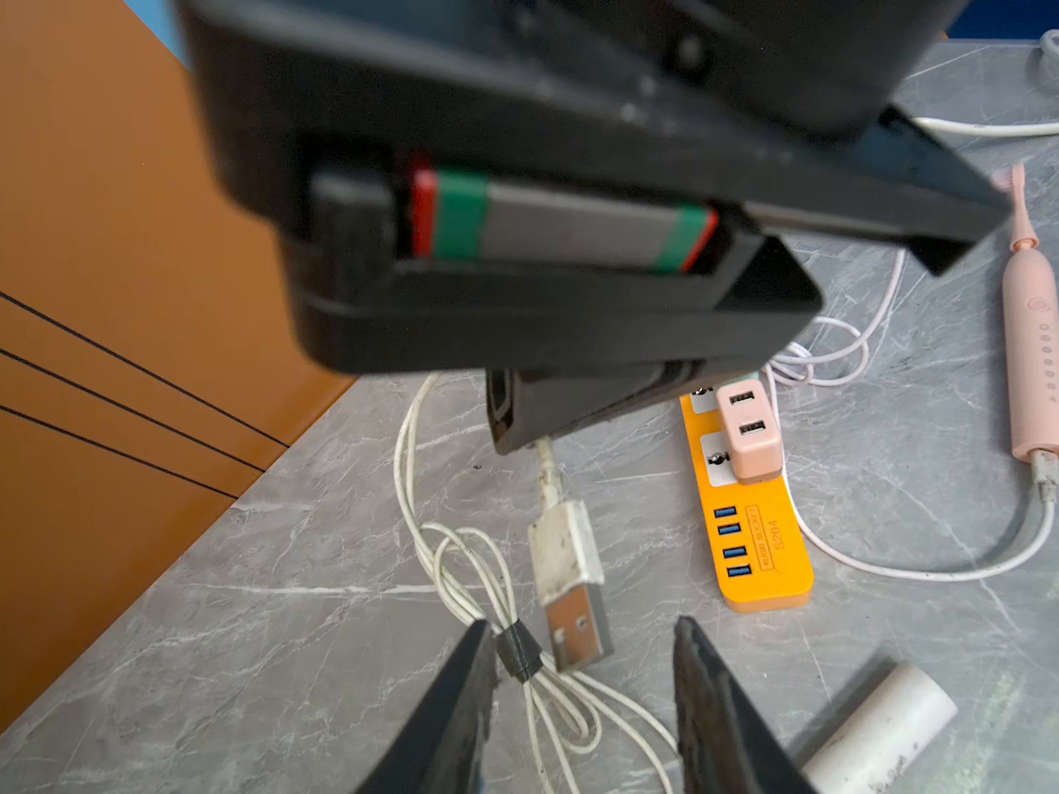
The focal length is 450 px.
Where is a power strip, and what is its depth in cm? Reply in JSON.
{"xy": [754, 538], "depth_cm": 24.9}
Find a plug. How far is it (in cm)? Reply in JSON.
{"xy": [587, 613], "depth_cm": 8.4}
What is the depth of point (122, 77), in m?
0.32
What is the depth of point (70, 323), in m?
0.35
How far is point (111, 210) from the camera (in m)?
0.34
